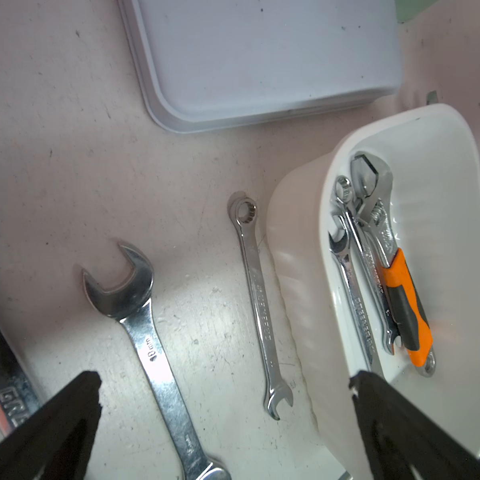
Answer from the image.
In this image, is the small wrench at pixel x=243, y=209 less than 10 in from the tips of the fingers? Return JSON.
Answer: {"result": true}
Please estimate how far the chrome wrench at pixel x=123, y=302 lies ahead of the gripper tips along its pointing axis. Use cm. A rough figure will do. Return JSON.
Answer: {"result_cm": 5}
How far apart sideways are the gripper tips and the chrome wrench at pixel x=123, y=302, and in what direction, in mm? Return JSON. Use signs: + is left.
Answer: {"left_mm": 55}
